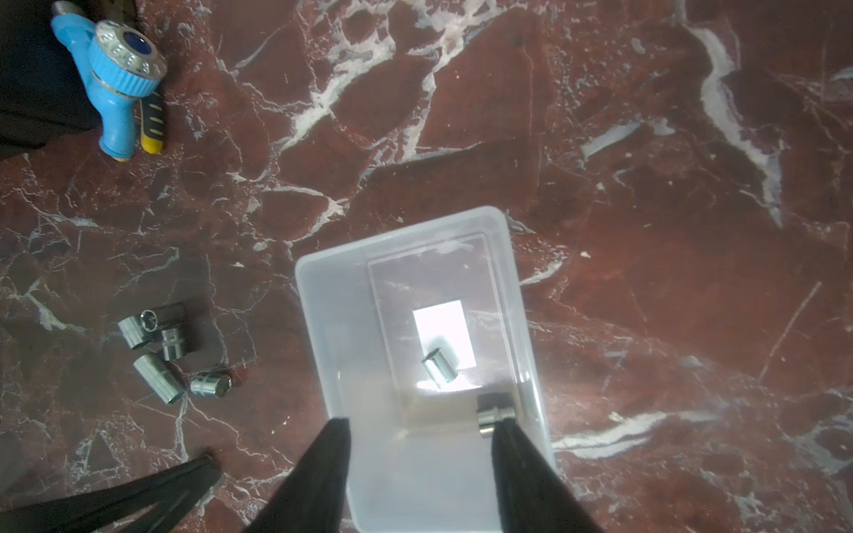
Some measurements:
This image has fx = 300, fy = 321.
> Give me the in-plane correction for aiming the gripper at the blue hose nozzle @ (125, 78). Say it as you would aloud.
two hundred ten millimetres to the left, one hundred two millimetres up
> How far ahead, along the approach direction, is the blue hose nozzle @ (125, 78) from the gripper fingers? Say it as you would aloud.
one hundred eighty millimetres
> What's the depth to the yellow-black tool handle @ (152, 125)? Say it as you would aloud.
two hundred forty-seven millimetres
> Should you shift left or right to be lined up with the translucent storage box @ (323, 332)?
left
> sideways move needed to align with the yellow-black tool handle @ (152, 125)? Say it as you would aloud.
two hundred twenty-two millimetres to the left
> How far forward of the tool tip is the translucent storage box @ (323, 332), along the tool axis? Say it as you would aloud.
sixty-nine millimetres
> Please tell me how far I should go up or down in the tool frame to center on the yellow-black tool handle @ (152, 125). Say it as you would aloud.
seventy-two millimetres up
